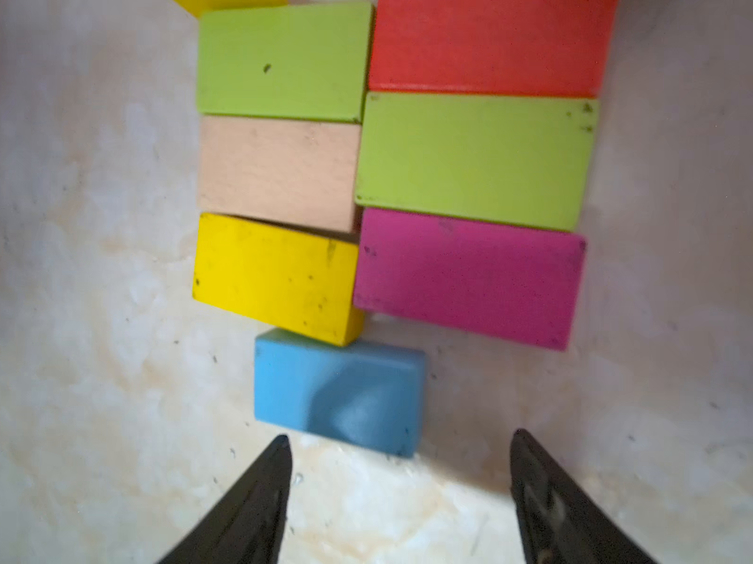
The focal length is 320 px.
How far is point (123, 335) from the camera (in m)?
0.14
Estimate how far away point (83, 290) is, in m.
0.15
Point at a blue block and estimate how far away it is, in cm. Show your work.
Position in the image: (339, 390)
Opposite edges: (330, 438), (344, 346)
Size in the image = √((344 - 330)² + (438 - 346)²) = 93 px
Actual size ≈ 2.9 cm
Distance = focal length · actual size / size in the image = 320 · 2.9 / 93 = 10.0 cm
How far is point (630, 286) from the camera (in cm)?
9.0
